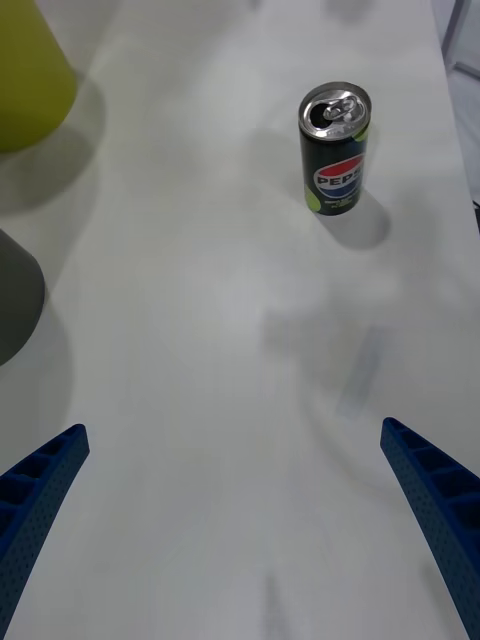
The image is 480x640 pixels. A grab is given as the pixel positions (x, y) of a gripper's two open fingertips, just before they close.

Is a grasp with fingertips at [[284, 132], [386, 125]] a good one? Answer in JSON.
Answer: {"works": true}

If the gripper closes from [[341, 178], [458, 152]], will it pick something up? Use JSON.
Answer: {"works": false, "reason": "slips"}

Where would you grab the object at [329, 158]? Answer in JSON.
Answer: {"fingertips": [[287, 143], [381, 135]]}

